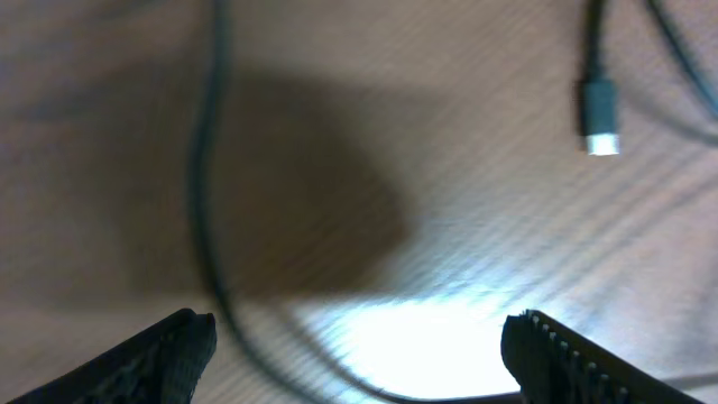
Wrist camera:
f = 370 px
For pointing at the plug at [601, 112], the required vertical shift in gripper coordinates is up.
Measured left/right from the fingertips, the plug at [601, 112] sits 9.2 centimetres to the right.
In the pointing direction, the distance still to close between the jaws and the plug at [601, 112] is 6.8 centimetres.
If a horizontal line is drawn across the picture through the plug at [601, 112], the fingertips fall below it.
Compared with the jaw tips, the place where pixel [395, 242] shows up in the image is higher.
